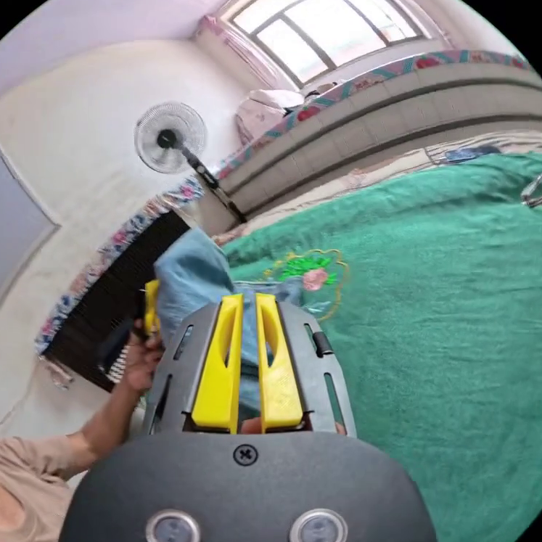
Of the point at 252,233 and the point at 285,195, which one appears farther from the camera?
the point at 285,195

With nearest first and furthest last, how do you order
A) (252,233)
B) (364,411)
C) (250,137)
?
(364,411)
(252,233)
(250,137)

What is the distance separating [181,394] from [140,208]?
1.58 metres

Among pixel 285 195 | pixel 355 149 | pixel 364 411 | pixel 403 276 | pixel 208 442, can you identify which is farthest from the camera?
pixel 285 195

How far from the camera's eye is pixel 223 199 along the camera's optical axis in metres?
1.76

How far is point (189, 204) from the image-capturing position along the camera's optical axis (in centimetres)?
151.7

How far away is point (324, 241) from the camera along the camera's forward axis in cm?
48.5

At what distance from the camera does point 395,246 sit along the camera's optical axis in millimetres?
323

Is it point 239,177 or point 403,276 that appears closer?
point 403,276

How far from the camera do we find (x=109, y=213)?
3.608ft

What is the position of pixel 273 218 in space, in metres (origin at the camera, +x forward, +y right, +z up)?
(0.862, 0.014, 0.223)

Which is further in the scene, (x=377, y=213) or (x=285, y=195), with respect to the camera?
(x=285, y=195)

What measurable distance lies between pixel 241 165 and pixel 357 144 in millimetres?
860

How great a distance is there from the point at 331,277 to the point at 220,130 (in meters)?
2.43

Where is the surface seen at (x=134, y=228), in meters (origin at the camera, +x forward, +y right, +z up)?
(1.135, -0.874, 0.305)

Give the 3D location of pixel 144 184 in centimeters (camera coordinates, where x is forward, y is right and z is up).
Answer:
(130.2, -93.8, 68.8)

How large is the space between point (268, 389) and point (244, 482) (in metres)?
0.03

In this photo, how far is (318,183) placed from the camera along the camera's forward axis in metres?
1.38

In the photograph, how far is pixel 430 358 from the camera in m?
0.17

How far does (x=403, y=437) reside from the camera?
5.04 inches

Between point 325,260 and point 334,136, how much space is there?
3.588 ft

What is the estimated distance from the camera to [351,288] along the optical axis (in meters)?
0.32

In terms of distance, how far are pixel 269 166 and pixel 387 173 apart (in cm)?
106.1
